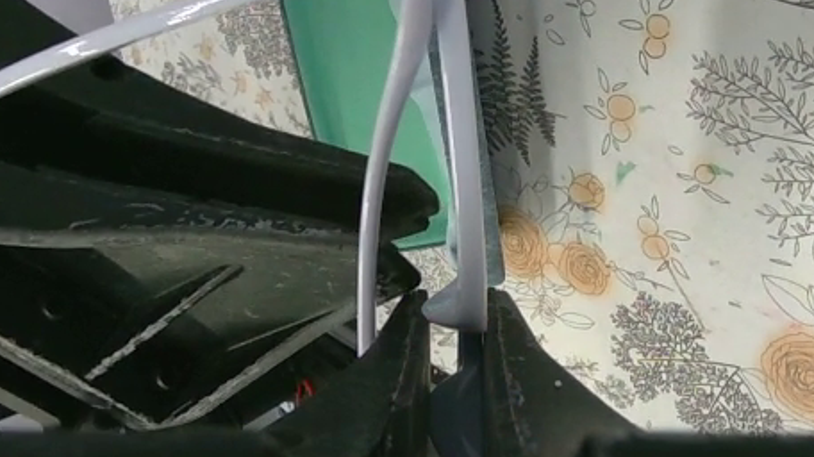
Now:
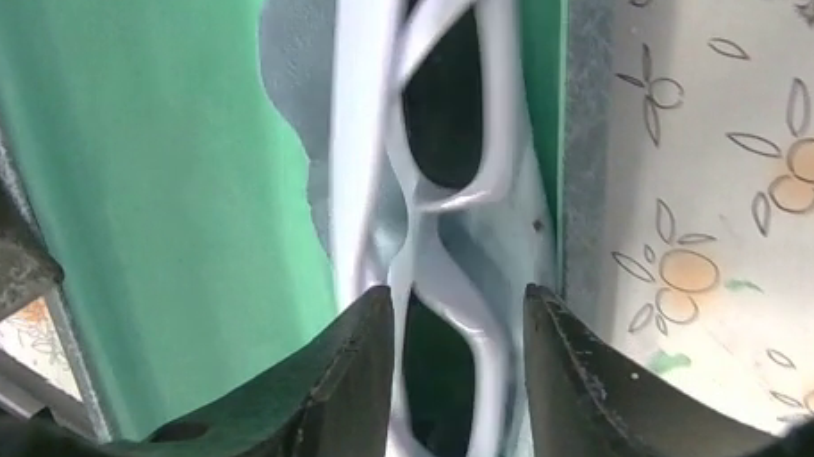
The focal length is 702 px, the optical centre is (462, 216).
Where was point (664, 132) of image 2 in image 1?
[592, 29]
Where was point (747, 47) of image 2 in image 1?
out of view
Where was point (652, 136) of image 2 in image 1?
[587, 33]
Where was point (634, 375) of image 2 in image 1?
on the gripper
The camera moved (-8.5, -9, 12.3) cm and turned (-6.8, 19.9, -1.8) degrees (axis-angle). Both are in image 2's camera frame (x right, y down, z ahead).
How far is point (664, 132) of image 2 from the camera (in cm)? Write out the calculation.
Same point in image 1: (592, 29)
Lens distortion: small
Without the rotation = (592, 29) rotated by (6.8, -19.9, 1.8) degrees = (353, -63)
Disparity in x = 353 - 664 = -311 px
Pixels from centre = 353 - 462 = -109 px
Depth = (focal length · move right - pixels from centre · move ahead) / disparity = (702 · (-8.5) - (-109) · 12.3) / (-311) = (-5967 - (-1340.7)) / (-311) = -4626.3 / (-311) = 14.9 cm
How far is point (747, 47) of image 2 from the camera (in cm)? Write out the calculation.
Same point in image 1: out of view, so can't triangulate
Depth ≈ 13.3 cm
